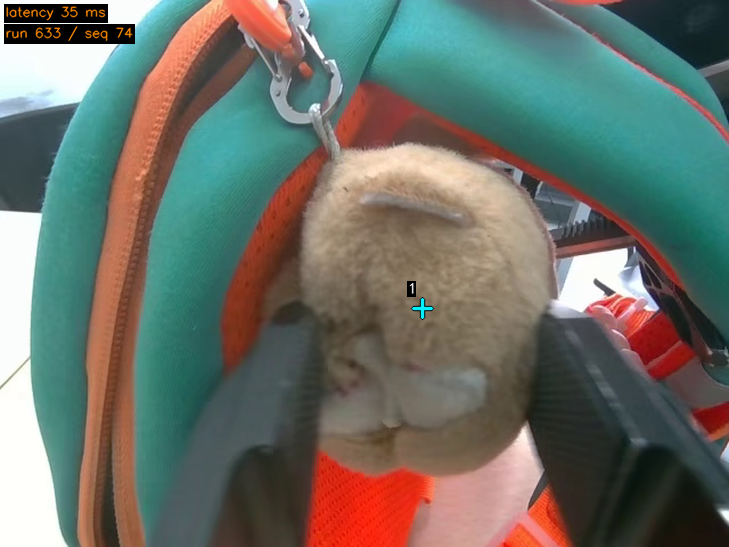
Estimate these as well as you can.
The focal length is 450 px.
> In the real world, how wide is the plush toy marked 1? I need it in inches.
2.0
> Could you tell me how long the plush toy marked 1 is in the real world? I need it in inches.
2.8
